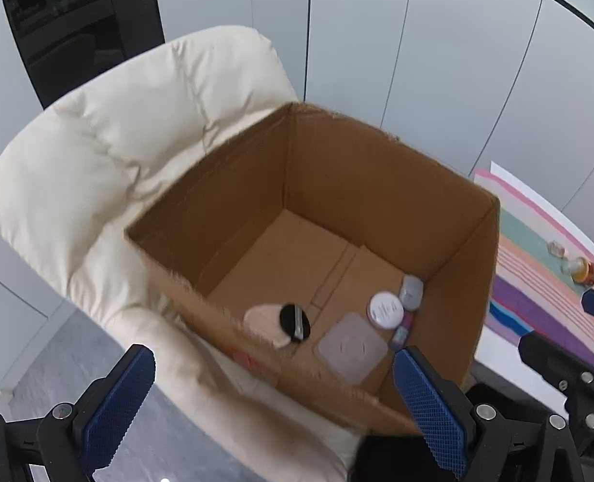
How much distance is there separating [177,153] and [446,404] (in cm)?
44.6

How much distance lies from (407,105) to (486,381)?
1.13m

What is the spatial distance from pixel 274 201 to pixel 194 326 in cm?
23.9

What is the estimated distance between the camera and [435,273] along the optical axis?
42.9 centimetres

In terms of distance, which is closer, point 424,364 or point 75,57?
point 424,364

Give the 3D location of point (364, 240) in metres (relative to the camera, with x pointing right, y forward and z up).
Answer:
(0.110, 0.474, 0.001)

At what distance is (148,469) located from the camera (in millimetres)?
541

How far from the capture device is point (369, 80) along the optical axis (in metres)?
1.15

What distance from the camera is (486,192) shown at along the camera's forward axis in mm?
296

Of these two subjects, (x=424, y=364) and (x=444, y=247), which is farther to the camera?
(x=444, y=247)

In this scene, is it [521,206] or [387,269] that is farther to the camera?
[521,206]

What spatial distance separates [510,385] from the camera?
333mm

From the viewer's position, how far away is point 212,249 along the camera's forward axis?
387mm

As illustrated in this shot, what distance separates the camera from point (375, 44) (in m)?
1.00

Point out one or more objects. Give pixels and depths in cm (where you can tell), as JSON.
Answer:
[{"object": "black round puff", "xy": [296, 321], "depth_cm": 37.3}, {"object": "white round jar", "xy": [384, 309], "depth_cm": 41.4}, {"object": "small orange bottle", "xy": [584, 270]}, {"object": "pink puff", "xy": [266, 322], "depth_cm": 38.4}, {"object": "open cardboard box", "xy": [348, 180], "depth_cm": 40.7}, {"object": "small grey case", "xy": [412, 290], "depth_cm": 44.0}]

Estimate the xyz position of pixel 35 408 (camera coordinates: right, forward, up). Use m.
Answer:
(-0.851, 0.565, -0.531)

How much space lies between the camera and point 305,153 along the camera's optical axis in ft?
1.35

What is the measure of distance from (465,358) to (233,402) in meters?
0.22
